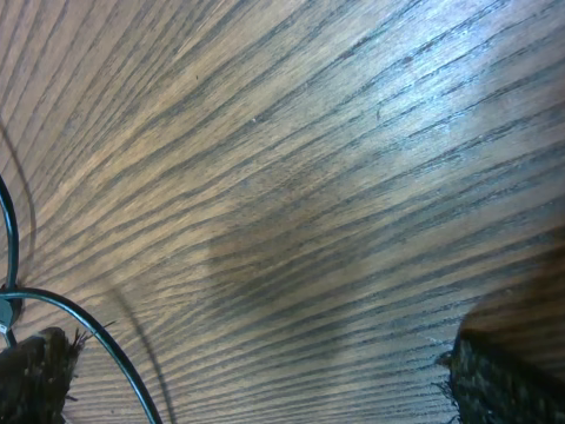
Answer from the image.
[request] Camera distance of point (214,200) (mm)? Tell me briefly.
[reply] Looking through the camera, point (214,200) is about 126 mm away.
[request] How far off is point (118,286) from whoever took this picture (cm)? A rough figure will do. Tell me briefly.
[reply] Looking through the camera, point (118,286) is about 17 cm away.
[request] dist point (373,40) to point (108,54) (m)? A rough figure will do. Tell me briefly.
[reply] The direct distance between point (373,40) and point (108,54) works out to 0.09 m.
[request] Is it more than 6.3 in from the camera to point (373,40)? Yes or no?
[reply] No
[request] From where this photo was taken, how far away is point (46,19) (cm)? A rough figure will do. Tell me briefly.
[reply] Point (46,19) is at a depth of 14 cm.
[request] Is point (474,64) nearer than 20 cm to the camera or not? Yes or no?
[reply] Yes
